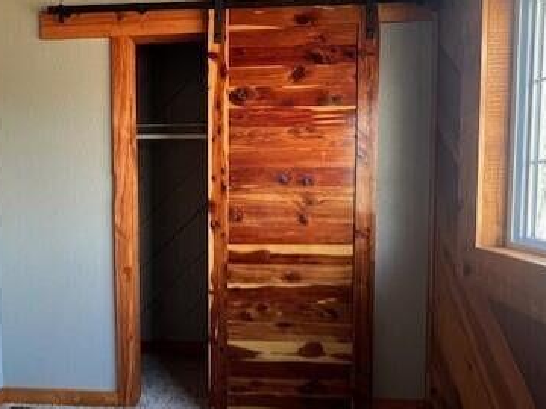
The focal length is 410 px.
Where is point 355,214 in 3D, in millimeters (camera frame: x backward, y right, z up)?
(-2134, 396, -54)

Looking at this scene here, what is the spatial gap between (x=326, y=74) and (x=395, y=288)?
1.14 metres

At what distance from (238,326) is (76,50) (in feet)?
5.53

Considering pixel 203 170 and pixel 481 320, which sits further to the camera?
pixel 203 170

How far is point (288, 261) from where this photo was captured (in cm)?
213

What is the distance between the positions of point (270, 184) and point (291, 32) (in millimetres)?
756

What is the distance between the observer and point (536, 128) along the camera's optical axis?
1.65 meters

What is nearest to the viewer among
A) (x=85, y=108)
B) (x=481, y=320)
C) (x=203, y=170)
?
(x=481, y=320)

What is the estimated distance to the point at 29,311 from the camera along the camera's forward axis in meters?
2.12

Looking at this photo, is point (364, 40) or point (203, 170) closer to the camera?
point (364, 40)

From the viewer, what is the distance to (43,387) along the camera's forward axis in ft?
6.98

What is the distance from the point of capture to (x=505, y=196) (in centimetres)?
174

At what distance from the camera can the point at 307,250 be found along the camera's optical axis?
2.13 meters

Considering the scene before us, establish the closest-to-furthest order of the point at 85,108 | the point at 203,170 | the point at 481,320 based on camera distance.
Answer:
the point at 481,320, the point at 85,108, the point at 203,170

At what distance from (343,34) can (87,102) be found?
1.36 meters

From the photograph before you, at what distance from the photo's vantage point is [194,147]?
296 centimetres

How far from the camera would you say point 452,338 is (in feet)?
6.44

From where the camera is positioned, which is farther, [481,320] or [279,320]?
[279,320]

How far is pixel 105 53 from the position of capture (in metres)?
2.09

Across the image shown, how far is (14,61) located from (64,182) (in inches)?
27.5

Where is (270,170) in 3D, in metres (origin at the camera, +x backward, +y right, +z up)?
(-2.10, -0.03, 0.17)

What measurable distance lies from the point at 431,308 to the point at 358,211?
62 cm

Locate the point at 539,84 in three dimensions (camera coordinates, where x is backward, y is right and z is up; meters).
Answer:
(-1.64, 0.94, 0.43)
